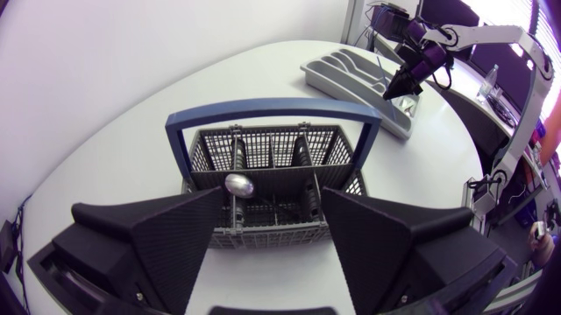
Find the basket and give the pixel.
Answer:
(273, 162)

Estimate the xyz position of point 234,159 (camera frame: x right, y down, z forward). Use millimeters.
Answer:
(-51, 23, 263)

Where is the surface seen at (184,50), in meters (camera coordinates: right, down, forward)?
(-0.283, -0.300, 0.549)

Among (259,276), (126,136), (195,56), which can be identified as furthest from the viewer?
(195,56)

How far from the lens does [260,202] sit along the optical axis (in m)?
0.296

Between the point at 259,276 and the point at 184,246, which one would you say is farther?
the point at 259,276

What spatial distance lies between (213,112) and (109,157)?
421mm

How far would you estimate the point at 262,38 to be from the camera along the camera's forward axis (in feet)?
2.527

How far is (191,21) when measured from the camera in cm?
50.1

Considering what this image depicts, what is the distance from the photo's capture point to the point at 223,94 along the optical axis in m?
0.531

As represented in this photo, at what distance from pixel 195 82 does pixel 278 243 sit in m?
0.519

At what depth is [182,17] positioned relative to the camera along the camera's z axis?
1.549ft

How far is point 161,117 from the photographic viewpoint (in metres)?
0.464

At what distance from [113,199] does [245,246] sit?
29.9cm

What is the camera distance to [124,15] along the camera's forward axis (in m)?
0.330

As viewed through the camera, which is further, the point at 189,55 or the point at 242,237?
the point at 189,55

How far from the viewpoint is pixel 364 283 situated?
57mm

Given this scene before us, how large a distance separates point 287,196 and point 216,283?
0.584 feet
